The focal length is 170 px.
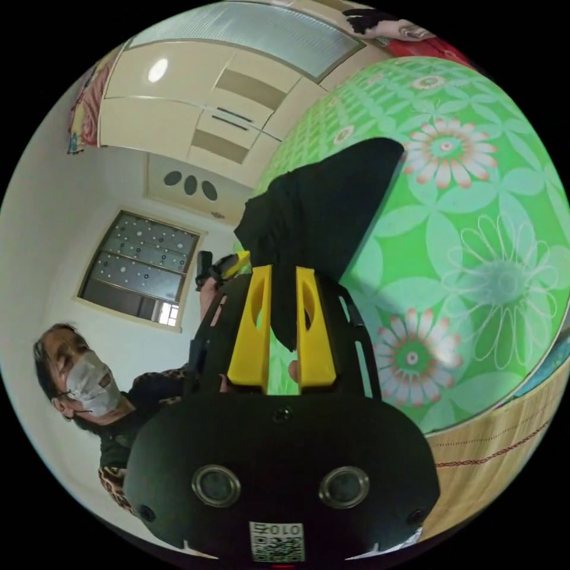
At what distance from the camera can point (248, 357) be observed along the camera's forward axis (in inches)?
2.66

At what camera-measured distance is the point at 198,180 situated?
1723 millimetres

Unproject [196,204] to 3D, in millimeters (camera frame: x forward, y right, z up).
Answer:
(2068, -1302, 1285)

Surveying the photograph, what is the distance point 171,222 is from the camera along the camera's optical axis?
6.833 ft

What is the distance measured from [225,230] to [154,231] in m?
1.147

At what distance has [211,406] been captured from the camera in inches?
1.77

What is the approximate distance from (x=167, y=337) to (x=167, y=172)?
2.136 metres

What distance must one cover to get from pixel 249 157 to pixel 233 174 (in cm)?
20.8

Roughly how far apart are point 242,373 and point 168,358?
2.227 meters

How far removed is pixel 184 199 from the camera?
77.02 inches

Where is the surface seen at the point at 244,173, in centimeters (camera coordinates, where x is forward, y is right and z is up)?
(110.0, -31.3, 93.6)

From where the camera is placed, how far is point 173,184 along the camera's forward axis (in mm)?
1710

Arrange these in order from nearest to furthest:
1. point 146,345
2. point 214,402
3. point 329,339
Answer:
point 214,402
point 329,339
point 146,345

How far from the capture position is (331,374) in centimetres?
6.2

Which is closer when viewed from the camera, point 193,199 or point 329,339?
point 329,339

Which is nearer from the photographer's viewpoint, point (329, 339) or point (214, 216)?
point (329, 339)

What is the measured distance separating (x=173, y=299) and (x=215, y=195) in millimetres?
1529

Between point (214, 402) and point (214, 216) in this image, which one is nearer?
point (214, 402)

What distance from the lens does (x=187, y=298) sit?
196.7 centimetres

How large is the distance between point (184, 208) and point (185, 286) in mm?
1237

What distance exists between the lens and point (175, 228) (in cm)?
214.3

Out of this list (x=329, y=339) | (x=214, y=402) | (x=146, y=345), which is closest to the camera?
(x=214, y=402)

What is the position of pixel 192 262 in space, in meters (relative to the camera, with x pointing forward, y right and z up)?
(2.128, -1.305, 0.411)
